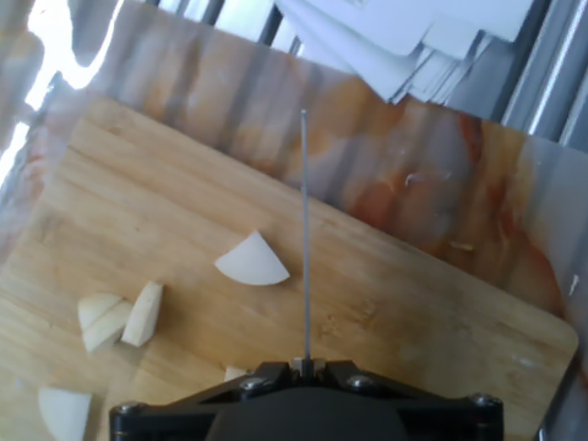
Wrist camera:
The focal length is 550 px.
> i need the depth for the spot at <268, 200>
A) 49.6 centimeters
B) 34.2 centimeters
B
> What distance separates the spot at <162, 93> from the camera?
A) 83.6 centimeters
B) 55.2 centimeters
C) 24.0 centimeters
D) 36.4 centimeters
D
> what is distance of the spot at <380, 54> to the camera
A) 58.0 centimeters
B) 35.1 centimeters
B
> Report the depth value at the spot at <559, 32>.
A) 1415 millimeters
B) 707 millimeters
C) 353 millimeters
C
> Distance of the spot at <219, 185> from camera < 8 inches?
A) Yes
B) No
B
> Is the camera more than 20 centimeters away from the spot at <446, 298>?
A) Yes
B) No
A
